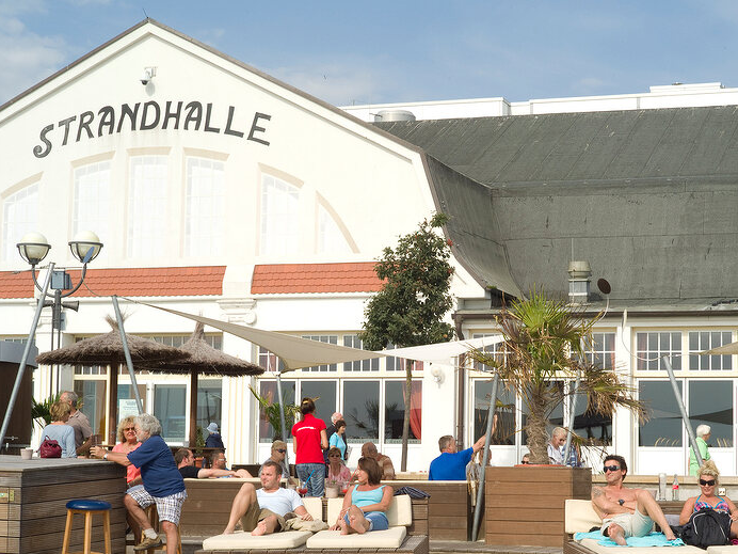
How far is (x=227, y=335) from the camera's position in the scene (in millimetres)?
19052

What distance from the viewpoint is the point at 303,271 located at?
738 inches

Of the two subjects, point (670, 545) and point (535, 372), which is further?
point (535, 372)

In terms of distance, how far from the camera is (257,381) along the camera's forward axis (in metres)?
19.1

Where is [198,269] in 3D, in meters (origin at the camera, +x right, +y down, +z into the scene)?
(-2.74, -0.12, 19.42)

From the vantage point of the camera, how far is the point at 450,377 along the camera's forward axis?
1783cm

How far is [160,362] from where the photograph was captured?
1460 centimetres

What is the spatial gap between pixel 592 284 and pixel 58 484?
1174 centimetres

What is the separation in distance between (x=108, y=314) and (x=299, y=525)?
11.8 meters

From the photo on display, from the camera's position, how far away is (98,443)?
14.6 meters

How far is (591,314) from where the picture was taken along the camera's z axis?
17842 mm

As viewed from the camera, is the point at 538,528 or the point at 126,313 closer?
the point at 538,528

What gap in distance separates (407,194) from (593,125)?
636cm

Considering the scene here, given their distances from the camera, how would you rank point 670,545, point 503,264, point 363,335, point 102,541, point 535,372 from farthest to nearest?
point 503,264 > point 363,335 > point 535,372 > point 102,541 > point 670,545

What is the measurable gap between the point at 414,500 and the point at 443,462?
2.22m

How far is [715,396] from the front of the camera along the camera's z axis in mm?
17519

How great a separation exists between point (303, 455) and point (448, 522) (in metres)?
2.12

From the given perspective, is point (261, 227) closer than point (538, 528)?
No

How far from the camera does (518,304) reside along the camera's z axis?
1208 cm

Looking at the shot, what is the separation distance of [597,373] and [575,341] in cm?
42

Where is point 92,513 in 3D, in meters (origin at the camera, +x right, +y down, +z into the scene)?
(-2.01, 1.73, 8.77)

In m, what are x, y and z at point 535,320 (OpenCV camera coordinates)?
(1.62, 0.42, 11.49)

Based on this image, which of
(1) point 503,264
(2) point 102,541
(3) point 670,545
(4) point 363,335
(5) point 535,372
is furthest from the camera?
(1) point 503,264
